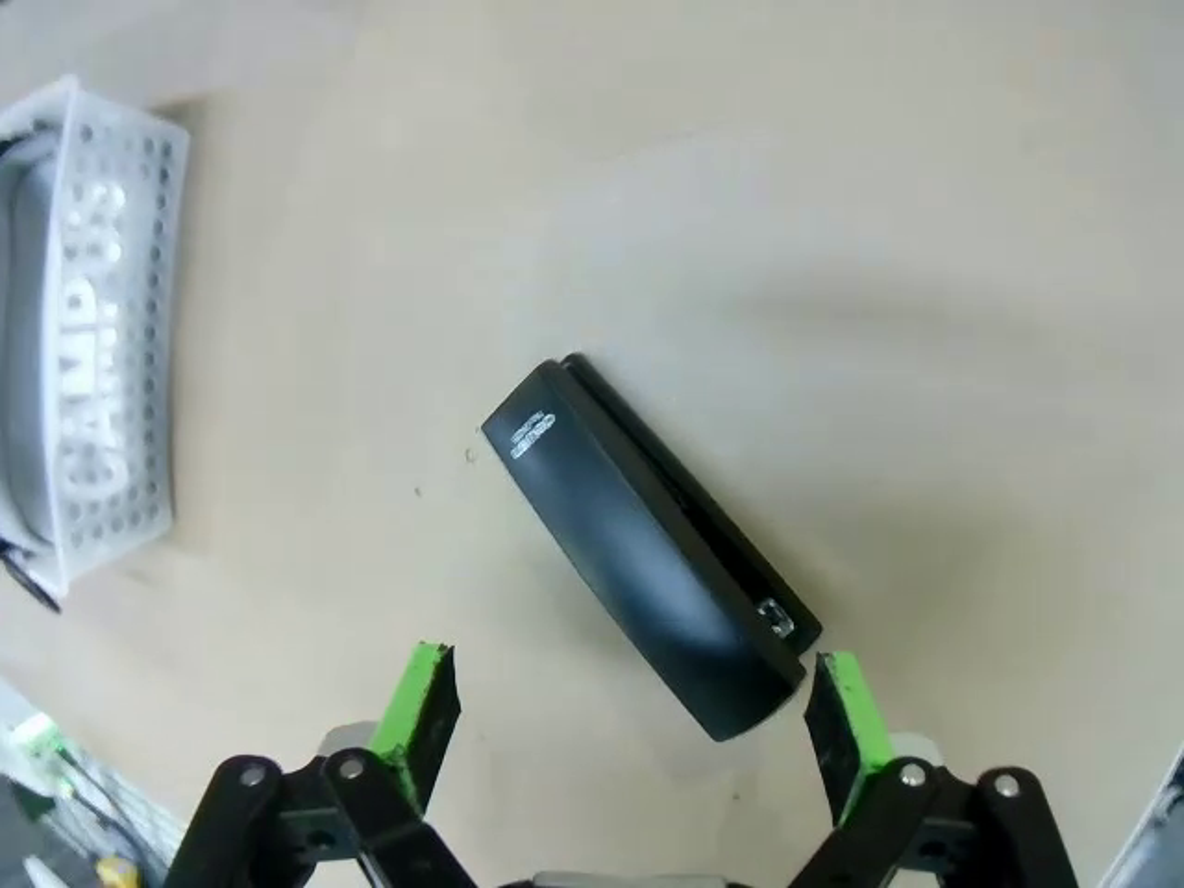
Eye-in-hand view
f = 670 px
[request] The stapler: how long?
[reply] around 10.9 centimetres
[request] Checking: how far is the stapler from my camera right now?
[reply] around 16.4 centimetres
